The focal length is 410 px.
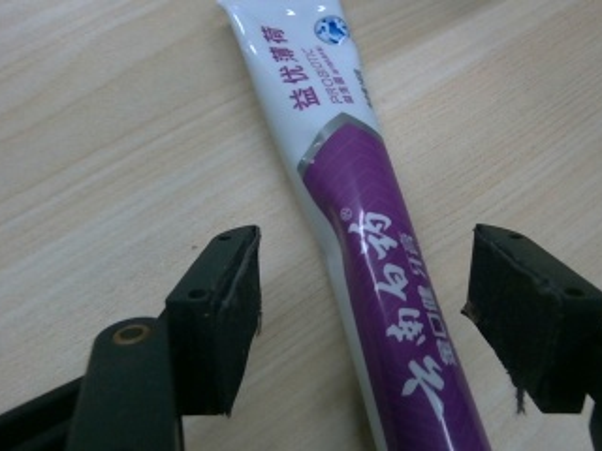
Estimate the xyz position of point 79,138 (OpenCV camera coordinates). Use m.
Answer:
(-0.075, -0.030, 0.144)

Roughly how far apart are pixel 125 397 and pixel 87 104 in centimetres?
12.3

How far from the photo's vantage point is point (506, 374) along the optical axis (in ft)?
0.43

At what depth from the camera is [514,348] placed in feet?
0.26

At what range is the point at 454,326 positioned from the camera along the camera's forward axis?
0.438ft

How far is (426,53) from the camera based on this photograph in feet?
0.51

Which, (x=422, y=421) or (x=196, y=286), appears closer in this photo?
(x=196, y=286)

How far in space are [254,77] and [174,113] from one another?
0.03m

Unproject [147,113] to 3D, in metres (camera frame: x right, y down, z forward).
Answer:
(-0.053, -0.039, 0.147)

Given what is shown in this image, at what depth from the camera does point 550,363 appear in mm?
68

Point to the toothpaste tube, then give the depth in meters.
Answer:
(377, 273), 0.109 meters

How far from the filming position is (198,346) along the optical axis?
70 millimetres

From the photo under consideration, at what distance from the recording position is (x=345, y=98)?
0.13 metres

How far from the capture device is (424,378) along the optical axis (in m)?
0.10

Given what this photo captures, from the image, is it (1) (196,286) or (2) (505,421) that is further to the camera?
(2) (505,421)

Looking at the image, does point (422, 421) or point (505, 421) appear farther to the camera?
point (505, 421)

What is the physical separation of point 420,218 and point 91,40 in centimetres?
13.5

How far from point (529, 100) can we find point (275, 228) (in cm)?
11.2
